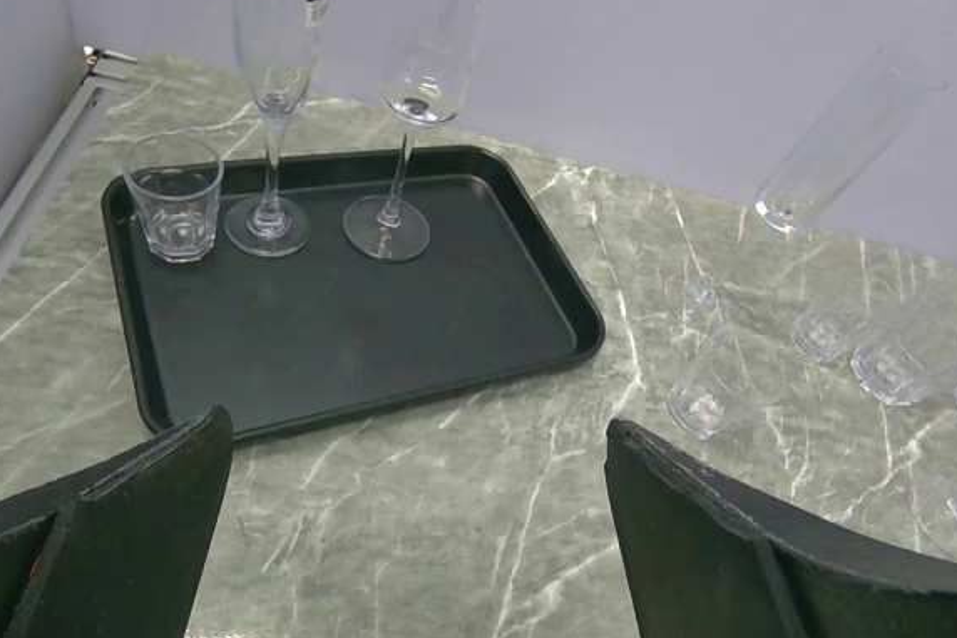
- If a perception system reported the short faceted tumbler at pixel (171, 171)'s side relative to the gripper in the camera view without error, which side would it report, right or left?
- Left.
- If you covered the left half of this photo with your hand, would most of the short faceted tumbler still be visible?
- No.
